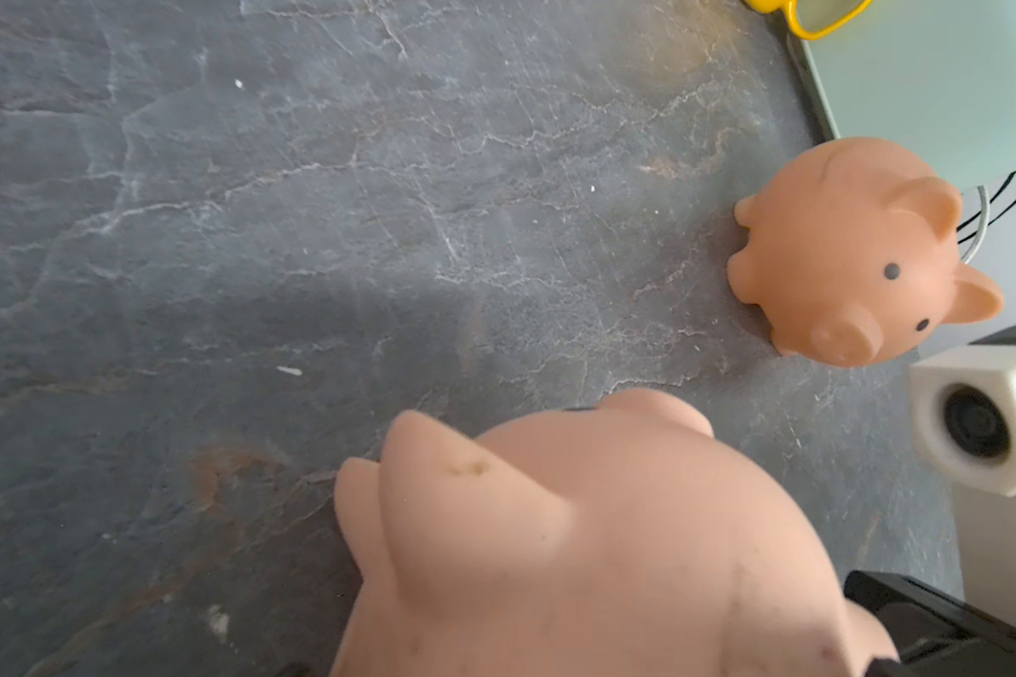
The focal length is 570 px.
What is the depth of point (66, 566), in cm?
10.4
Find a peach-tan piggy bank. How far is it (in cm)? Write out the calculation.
Location: (856, 275)
Edges: (807, 151), (894, 357)
Apparent span = sqrt((894 - 807)**2 + (357 - 151)**2) = 224 px
True span ~ 10.8 cm
Depth = focal length * true span / apparent span = 570 * 10.8 / 224 = 27.5 cm
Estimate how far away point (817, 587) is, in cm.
9.5
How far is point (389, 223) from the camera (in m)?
0.171
